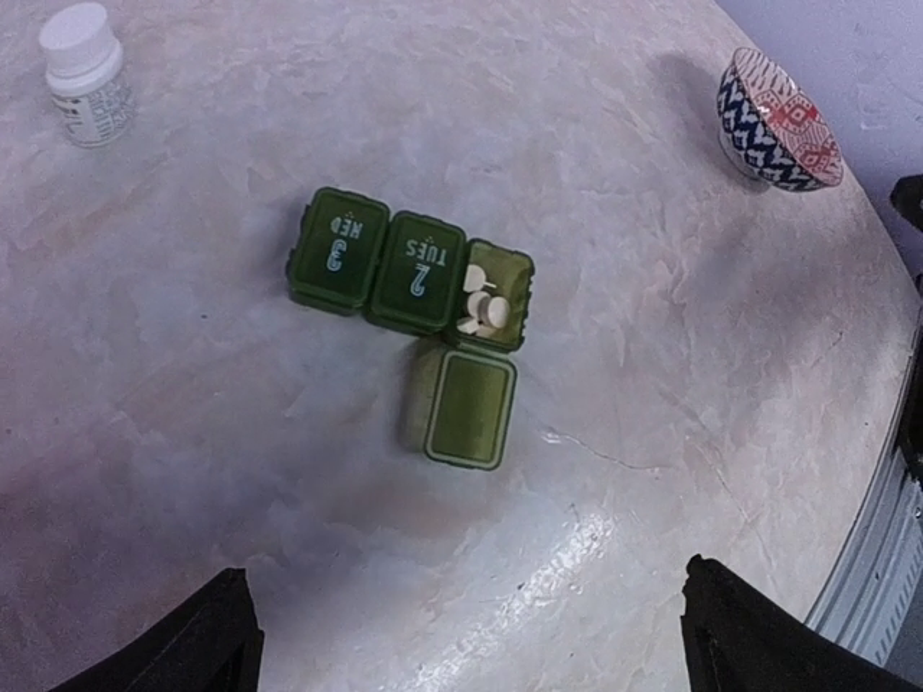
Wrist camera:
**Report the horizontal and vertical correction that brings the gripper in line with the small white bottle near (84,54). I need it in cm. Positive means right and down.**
[-13.8, -12.7]

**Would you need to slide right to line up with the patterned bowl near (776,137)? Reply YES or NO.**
YES

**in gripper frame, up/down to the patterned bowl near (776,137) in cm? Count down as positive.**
-9.1

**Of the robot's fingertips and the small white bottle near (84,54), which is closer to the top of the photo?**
the small white bottle near (84,54)

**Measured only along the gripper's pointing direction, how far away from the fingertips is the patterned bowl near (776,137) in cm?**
21.7

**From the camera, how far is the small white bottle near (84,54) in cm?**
12.7

